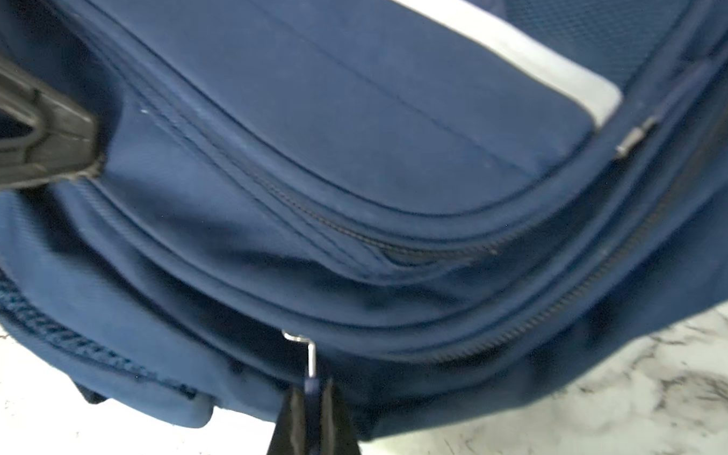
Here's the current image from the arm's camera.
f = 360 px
[request] Guess how far the point at column 596, row 408 is from the lens. [inches] Tell me briefly.
[reply] Roughly 6 inches from the viewpoint.
[request] Estimate the distance that separates the point at column 596, row 408 and the point at column 230, row 140. [inches] Tell me briefly.
[reply] Estimated: 6 inches.
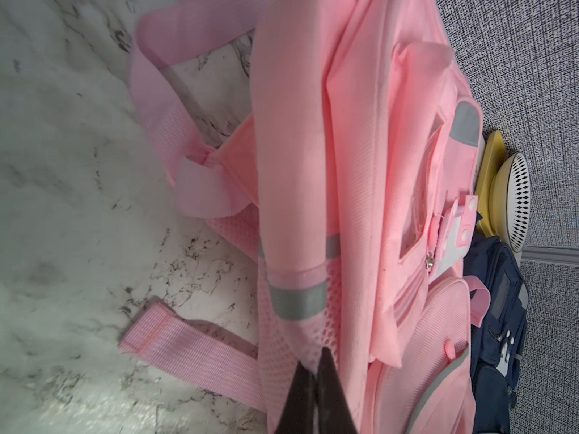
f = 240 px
[request] Guess how far the point at column 572, row 248 is from the lens. [inches] Tell me briefly.
[reply] Roughly 26 inches from the viewpoint.
[request] Estimate the distance that separates the point at column 427, row 404 and the point at column 292, row 412. [inches] Tell me briefly.
[reply] Estimated: 8 inches.
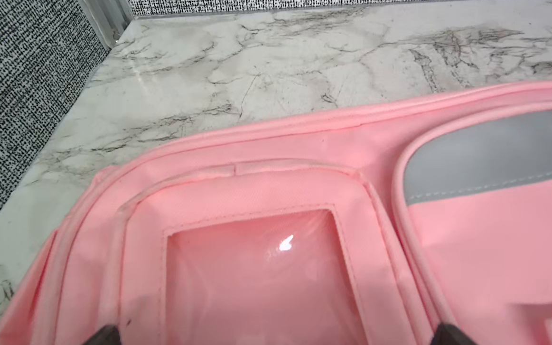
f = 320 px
[request] Guess how far the point at column 543, row 289 is from the lens. [inches] Tell me briefly.
[reply] Roughly 5 inches from the viewpoint.
[request] Estimate the distance that separates the point at column 543, row 289 and the point at column 388, row 75. [inches] Tell me briefly.
[reply] Estimated: 9 inches.
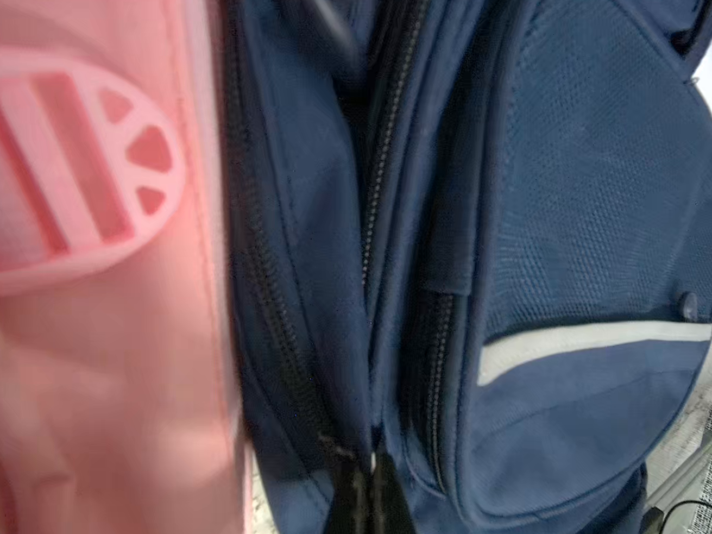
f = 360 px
[request] Guess how far the point at column 687, row 221 is from the lens. [inches] Tell me briefly.
[reply] Roughly 7 inches from the viewpoint.
[request] Estimate the distance that separates the point at column 703, row 499 and the point at column 593, row 57. [inches] Tell me briefly.
[reply] Estimated: 30 inches.
